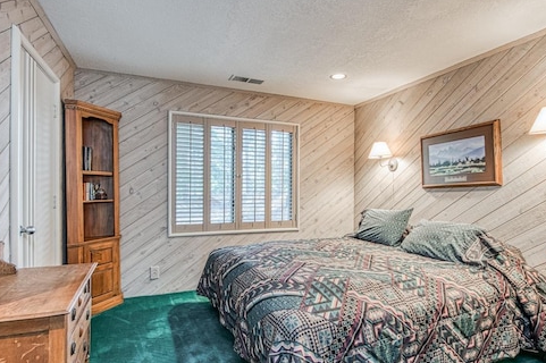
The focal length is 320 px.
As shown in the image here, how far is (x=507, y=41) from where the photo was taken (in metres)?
2.79

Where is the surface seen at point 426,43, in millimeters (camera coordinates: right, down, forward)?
(1363, -1221, 2876)

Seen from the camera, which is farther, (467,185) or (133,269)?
(133,269)

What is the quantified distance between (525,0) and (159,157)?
3.64 m

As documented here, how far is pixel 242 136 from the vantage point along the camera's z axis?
14.1 feet

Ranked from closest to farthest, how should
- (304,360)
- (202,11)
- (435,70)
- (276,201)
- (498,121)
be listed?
(304,360), (202,11), (498,121), (435,70), (276,201)

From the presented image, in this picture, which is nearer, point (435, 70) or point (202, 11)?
point (202, 11)

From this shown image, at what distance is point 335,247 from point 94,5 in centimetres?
278

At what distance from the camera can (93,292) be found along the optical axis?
3294 millimetres

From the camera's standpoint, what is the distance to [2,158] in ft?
6.25

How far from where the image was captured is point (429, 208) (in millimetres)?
3564

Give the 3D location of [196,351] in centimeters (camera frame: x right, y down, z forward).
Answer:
(-59, 133, 252)

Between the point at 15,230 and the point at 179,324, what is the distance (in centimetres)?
159

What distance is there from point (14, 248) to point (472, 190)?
3.72 m

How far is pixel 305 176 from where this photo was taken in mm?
4673

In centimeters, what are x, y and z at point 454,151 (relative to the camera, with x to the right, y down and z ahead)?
(186, -31, 328)

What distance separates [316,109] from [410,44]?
6.36 ft

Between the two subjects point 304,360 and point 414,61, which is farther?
point 414,61

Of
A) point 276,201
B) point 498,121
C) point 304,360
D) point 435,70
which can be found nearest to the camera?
point 304,360

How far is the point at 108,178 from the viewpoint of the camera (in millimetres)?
3677

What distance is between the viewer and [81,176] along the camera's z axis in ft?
10.5

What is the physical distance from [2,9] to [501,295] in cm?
357

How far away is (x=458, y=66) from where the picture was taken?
3.29 m
